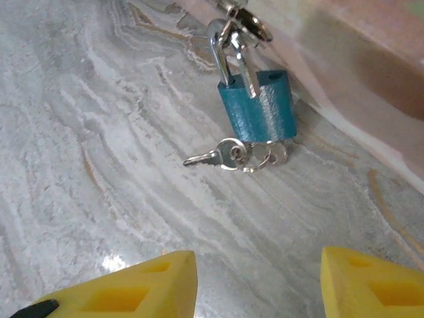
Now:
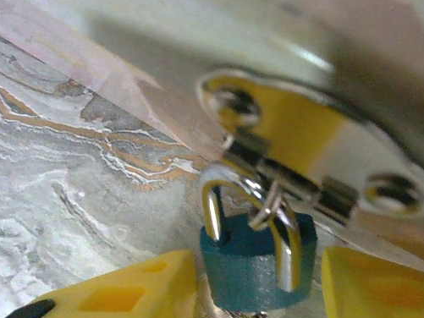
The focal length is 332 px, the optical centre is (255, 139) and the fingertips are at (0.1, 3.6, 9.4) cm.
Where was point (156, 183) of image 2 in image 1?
[213, 70]
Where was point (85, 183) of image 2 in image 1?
[173, 66]
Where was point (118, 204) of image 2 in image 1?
[189, 80]
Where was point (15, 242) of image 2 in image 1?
[133, 95]
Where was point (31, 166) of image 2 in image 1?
[146, 53]
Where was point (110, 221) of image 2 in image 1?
[183, 90]
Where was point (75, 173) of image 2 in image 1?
[169, 60]
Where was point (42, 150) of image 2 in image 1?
[153, 44]
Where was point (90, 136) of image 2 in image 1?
[180, 38]
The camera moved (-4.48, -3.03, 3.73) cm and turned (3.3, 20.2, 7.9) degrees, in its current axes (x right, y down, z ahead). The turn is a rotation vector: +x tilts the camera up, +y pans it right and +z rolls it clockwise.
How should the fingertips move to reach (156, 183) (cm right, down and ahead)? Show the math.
In image 1: (213, 70)
Lens distortion: small
With the camera's turn undone = (213, 70) rotated by (-3.3, -20.2, -7.9) degrees = (75, 99)
Shift in y = 99 - 183 = -84 px
Pixels from centre = 99 - 139 = -40 px
Depth = (focal length × move down - pixels from centre × move ahead) / shift = (332 × (-3.03) - (-40) × 3.73) / (-84) = (-1005.96 - (-149.2)) / (-84) = -856.76 / (-84) = 10.2 cm
Right of the camera = (x - centre x) × depth / focal length = (156 - 255) × 10.2 / 332 = -3.0 cm
Down from the camera = (y - centre y) × depth / focal length = (183 - 139) × 10.2 / 332 = 1.4 cm
Offset = (right, down, depth) - fingertips = (-3.0, 1.4, 10.2) - (0.1, 3.6, 9.4) = (-3.1, -2.2, 0.8) cm
Between the fingers? no
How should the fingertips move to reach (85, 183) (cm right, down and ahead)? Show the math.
In image 1: (173, 66)
Lens distortion: small
With the camera's turn undone = (173, 66) rotated by (-3.3, -20.2, -7.9) degrees = (22, 98)
Shift in y = 98 - 183 = -85 px
Pixels from centre = 98 - 139 = -41 px
Depth = (focal length × move down - pixels from centre × move ahead) / shift = (332 × (-3.03) - (-41) × 3.73) / (-85) = (-1005.96 - (-152.93)) / (-85) = -853.03 / (-85) = 10.0 cm
Right of the camera = (x - centre x) × depth / focal length = (85 - 255) × 10.0 / 332 = -5.1 cm
Down from the camera = (y - centre y) × depth / focal length = (183 - 139) × 10.0 / 332 = 1.3 cm
Offset = (right, down, depth) - fingertips = (-5.1, 1.3, 10.0) - (0.1, 3.6, 9.4) = (-5.2, -2.3, 0.6) cm
Between the fingers? no
